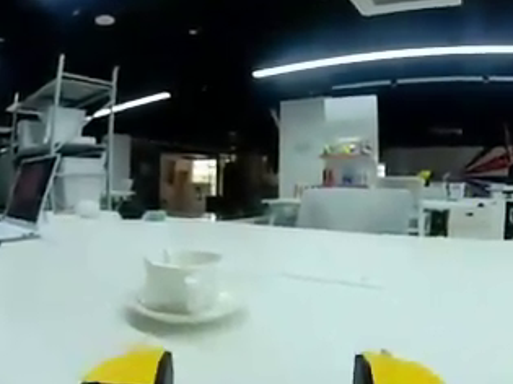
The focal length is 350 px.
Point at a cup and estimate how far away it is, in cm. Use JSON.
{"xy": [183, 282], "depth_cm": 35.9}
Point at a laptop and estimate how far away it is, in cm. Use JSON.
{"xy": [35, 174], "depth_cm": 97.5}
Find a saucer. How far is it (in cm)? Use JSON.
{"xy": [227, 305], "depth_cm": 39.9}
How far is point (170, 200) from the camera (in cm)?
519.0
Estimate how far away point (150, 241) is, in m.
0.93
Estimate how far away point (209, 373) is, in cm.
26.8
